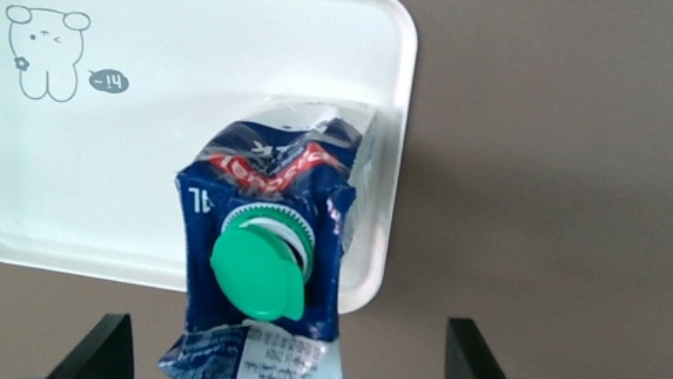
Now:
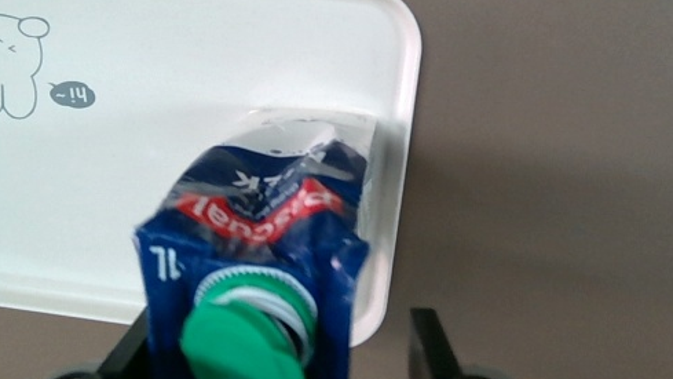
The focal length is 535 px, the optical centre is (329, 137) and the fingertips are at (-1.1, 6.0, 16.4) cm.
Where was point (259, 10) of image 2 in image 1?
[275, 9]
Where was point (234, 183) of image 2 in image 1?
[252, 150]
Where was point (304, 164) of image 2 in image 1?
[309, 134]
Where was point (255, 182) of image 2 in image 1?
[269, 150]
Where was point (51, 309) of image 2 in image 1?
[86, 272]
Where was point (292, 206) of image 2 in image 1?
[298, 163]
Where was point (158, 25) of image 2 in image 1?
[186, 21]
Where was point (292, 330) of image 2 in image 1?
[295, 250]
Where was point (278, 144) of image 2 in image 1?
[289, 121]
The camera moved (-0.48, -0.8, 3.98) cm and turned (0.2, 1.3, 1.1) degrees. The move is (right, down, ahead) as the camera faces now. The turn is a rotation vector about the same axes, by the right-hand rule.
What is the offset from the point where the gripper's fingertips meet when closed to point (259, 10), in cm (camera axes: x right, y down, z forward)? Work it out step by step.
Same point in image 1: (275, 9)
Lens distortion: small
Corrected for the turn = (275, 9) rotated by (-0.2, -1.3, -1.1) degrees = (260, 12)
Shift in y = 12 - 10 = 2 px, too small to triangulate
Depth ≈ 30.4 cm
Right of the camera = (x - centre x) * depth / focal length = (259 - 329) * 30.4 / 535 = -4.0 cm
Down from the camera = (y - centre y) * depth / focal length = (10 - 137) * 30.4 / 535 = -7.2 cm
Offset = (right, down, depth) - fingertips = (-4.0, -7.2, 30.4) - (-1.1, 6.0, 16.4) = (-2.9, -13.2, 14.0) cm
If I closed now, would that point be between the fingertips? no
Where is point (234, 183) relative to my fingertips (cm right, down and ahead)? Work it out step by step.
Same point in image 1: (252, 150)
Lens distortion: small
Corrected for the turn = (252, 150) rotated by (-0.2, -1.3, -1.1) degrees = (240, 154)
Shift in y = 154 - 183 = -29 px
Pixels from centre = 154 - 137 = 17 px
Depth = (focal length * move down - pixels from centre * move ahead) / shift = (535 * (-0.8) - 17 * 3.98) / (-29) = (-428 - 67.66) / (-29) = -495.66 / (-29) = 17.1 cm
Right of the camera = (x - centre x) * depth / focal length = (234 - 329) * 17.1 / 535 = -3.0 cm
Down from the camera = (y - centre y) * depth / focal length = (183 - 137) * 17.1 / 535 = 1.5 cm
Offset = (right, down, depth) - fingertips = (-3.0, 1.5, 17.1) - (-1.1, 6.0, 16.4) = (-1.9, -4.5, 0.7) cm
If I closed now, would that point be between the fingertips? no
